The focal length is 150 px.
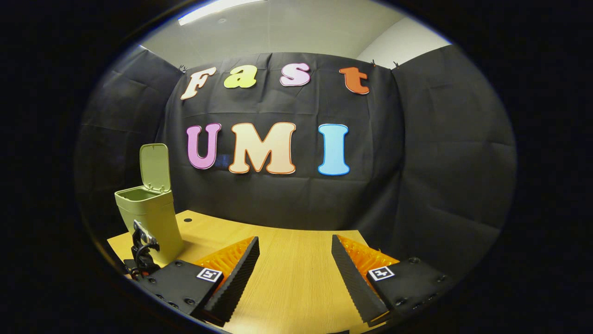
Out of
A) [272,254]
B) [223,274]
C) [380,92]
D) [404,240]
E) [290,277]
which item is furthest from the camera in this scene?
[380,92]

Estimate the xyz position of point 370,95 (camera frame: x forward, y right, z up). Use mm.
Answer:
(786, 493, 574)

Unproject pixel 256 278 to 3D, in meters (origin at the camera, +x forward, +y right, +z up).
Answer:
(0.373, -0.141, -0.424)

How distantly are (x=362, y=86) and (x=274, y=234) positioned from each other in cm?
119.0

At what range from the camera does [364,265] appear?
8.5cm

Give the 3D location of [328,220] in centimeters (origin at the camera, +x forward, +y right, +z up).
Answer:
(81.5, 18.4, -32.9)

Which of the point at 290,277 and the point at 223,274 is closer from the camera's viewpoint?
the point at 223,274

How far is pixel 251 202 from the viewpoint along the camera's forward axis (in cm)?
81.2

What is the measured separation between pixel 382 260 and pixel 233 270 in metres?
0.12

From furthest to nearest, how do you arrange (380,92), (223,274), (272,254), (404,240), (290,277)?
1. (380,92)
2. (404,240)
3. (272,254)
4. (290,277)
5. (223,274)

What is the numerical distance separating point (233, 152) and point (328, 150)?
1.760 feet

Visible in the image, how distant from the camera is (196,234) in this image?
22.22 inches

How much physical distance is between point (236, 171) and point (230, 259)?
765 millimetres

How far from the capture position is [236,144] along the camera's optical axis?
2.594ft

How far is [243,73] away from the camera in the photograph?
781 millimetres

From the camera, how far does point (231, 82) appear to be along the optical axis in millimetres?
780

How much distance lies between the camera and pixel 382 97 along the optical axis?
76.6 centimetres

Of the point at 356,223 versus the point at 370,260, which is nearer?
the point at 370,260

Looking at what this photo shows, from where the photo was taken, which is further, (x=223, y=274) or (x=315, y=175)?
(x=315, y=175)

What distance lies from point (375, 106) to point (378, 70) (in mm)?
458

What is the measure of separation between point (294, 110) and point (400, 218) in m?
1.03

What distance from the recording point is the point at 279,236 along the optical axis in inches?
28.07

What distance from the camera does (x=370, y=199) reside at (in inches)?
31.72
